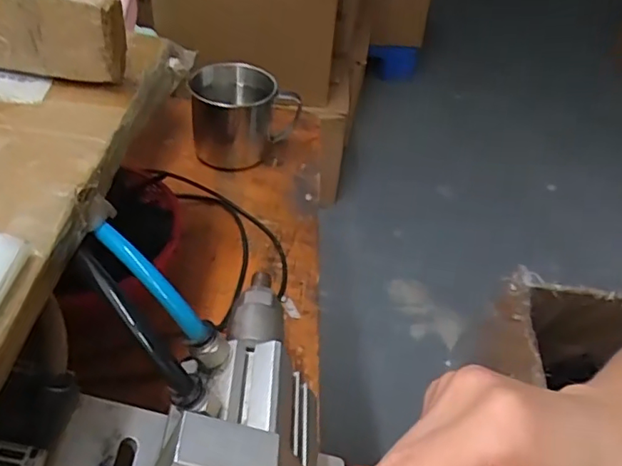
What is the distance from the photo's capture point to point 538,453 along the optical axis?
0.182 meters

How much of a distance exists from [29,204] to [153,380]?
0.491 feet

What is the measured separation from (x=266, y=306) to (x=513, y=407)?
0.140m

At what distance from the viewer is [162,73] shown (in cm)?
32.3

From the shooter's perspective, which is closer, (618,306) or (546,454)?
(546,454)

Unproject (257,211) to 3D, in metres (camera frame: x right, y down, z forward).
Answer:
(-0.044, -0.018, 0.462)

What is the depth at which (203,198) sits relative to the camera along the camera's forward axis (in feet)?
1.499

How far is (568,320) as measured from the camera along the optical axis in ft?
2.783

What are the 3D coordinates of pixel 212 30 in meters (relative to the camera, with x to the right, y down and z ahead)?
(-0.234, -0.483, 1.351)

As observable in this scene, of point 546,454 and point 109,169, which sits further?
point 109,169

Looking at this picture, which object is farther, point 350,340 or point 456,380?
point 350,340

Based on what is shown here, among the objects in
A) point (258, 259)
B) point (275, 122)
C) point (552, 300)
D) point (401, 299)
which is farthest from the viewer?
point (401, 299)

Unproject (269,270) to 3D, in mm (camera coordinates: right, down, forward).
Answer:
(-30, 27, 415)

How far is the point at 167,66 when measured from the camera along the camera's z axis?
33.3 centimetres

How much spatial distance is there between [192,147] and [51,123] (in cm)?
24.9

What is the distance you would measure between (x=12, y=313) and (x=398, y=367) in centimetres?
116.1

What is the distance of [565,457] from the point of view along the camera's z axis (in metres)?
0.187

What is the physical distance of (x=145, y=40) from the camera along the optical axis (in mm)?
348

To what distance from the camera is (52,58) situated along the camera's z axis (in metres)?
0.280

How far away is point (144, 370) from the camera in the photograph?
0.326m

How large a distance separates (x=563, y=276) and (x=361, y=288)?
3.469 feet

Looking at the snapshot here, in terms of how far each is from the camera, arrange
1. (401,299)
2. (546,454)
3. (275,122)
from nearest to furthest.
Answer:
(546,454)
(275,122)
(401,299)

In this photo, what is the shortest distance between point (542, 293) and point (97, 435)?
2.324 feet
